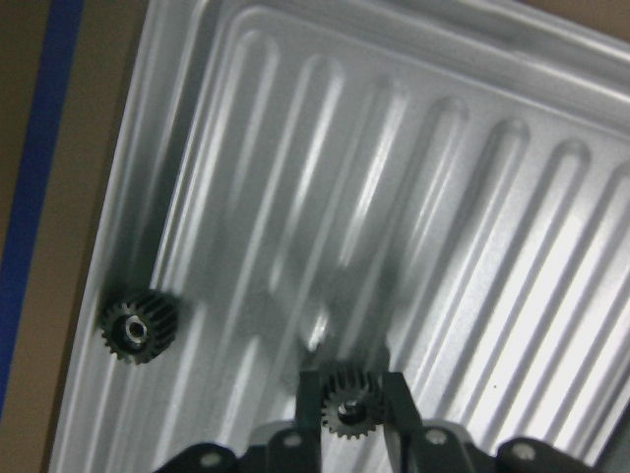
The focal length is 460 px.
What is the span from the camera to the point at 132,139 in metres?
0.143

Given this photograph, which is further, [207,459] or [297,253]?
[297,253]

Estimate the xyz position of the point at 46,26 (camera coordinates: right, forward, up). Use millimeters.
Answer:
(-83, 139, 64)

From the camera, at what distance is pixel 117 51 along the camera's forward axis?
140mm

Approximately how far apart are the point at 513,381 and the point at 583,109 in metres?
0.093

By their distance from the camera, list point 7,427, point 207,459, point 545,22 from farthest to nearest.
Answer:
point 7,427
point 545,22
point 207,459

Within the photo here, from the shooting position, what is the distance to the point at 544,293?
0.153 m

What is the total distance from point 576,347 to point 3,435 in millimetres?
212

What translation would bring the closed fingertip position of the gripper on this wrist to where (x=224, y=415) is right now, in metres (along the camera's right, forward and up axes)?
(-0.045, 0.006, -0.007)

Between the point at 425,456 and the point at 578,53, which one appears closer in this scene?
the point at 425,456

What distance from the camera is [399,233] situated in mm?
150

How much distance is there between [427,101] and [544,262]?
65 millimetres

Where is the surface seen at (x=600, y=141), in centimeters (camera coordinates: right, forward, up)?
(8.8, 14.2, 3.0)

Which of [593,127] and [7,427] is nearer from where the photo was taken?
[593,127]

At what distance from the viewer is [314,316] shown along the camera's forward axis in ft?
0.515

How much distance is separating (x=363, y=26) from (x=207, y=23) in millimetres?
46

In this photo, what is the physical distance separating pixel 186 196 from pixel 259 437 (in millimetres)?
87

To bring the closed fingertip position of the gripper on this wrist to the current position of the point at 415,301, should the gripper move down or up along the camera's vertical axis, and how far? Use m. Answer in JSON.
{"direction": "up", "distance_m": 0.036}

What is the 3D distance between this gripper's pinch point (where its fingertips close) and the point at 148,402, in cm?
7.3

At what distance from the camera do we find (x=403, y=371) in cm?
16.1

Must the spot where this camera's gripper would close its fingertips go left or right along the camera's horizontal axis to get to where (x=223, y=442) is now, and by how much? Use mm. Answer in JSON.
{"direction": "left", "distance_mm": 46}

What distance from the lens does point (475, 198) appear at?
14.7 cm

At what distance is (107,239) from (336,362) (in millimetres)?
88

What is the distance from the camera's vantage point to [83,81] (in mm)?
142

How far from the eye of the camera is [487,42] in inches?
5.35

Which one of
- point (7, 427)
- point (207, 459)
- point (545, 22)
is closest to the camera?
point (207, 459)

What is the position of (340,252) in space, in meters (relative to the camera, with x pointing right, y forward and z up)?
(0.008, 0.152, -0.005)
